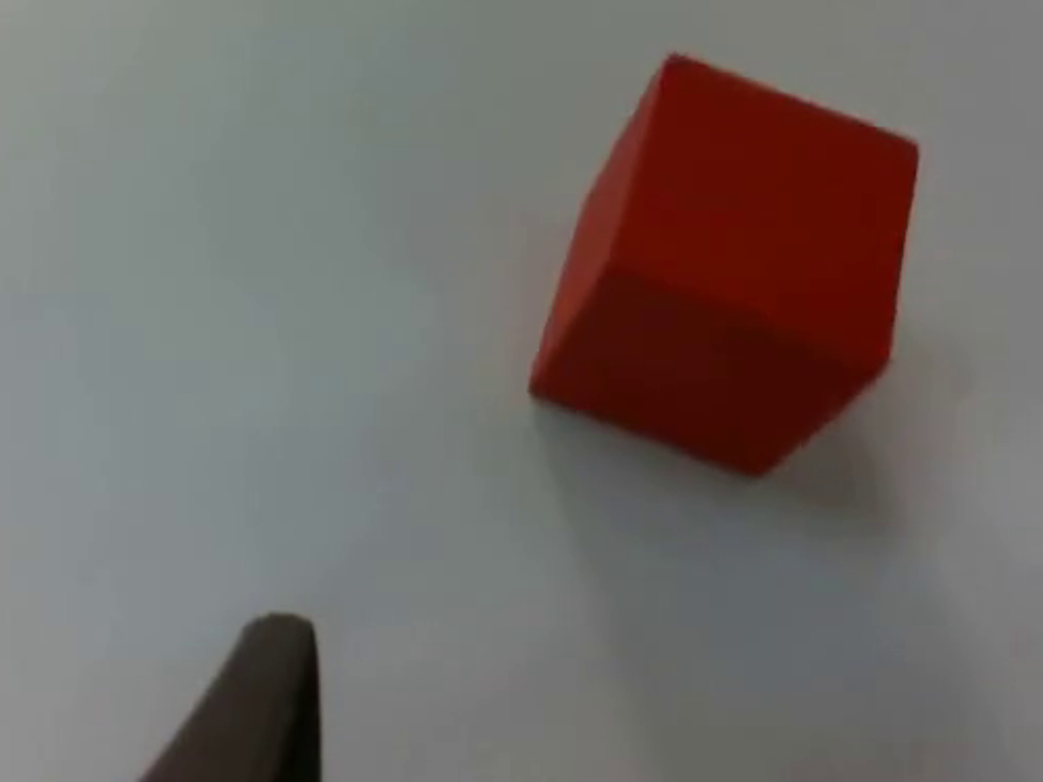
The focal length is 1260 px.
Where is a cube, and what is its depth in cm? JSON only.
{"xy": [731, 265], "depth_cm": 19.8}
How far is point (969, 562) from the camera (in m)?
0.243
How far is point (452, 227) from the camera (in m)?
0.256
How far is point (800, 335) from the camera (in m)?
0.195
